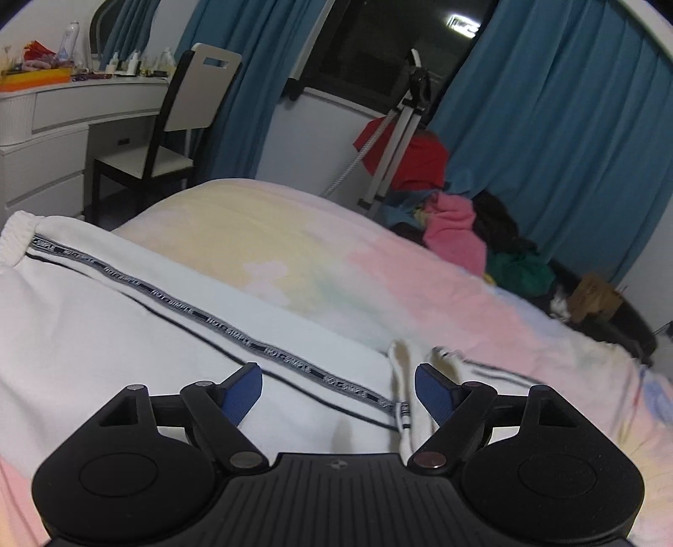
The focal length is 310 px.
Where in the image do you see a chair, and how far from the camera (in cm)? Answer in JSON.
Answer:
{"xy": [176, 126], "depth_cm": 97.0}

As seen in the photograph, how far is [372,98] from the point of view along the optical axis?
58.04 inches

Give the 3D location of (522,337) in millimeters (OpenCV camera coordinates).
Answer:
(421, 102, 617)

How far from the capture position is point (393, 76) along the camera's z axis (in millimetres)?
1419

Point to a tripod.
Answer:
[400,126]

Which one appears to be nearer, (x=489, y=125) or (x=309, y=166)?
(x=489, y=125)

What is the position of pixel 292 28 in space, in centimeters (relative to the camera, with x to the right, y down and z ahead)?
(-22.9, -136.5, 118.9)

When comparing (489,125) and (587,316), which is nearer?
(587,316)

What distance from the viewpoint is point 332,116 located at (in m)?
1.52

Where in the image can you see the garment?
[403, 378]

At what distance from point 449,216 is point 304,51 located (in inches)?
48.06

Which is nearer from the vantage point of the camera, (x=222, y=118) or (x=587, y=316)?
(x=587, y=316)

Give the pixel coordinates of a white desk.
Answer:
[50,118]

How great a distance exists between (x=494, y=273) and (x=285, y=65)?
56.90 inches

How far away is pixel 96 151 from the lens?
3.577ft

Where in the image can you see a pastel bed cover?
(336, 261)

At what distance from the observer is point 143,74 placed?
102.0 centimetres

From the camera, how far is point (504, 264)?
1215mm

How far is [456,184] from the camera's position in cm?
146.3

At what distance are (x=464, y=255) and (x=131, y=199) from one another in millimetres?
1919

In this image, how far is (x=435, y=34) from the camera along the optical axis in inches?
48.87

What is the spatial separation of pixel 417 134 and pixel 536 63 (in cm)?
87.9
